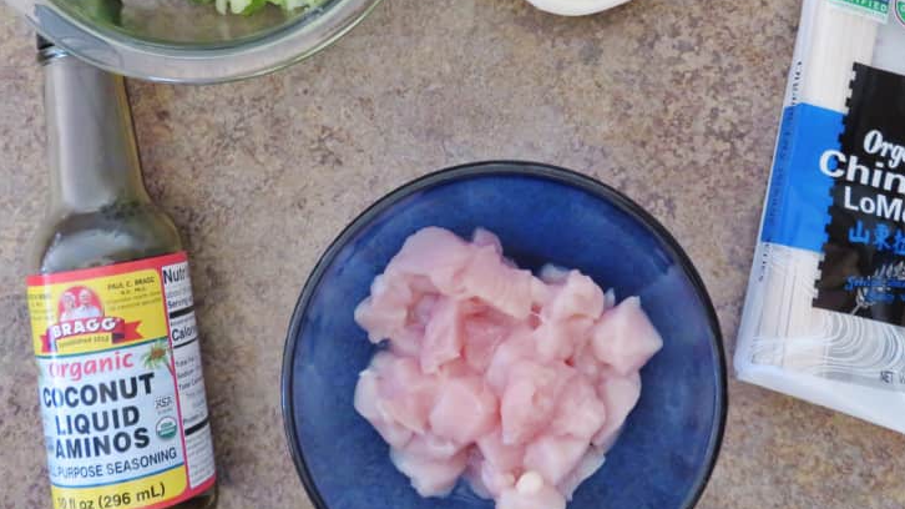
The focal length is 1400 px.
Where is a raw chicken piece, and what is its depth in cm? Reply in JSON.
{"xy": [529, 399], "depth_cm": 44.4}
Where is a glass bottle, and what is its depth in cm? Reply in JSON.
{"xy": [112, 334], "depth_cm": 45.6}
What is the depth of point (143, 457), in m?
0.464
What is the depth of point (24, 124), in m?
0.512
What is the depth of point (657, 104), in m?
0.514
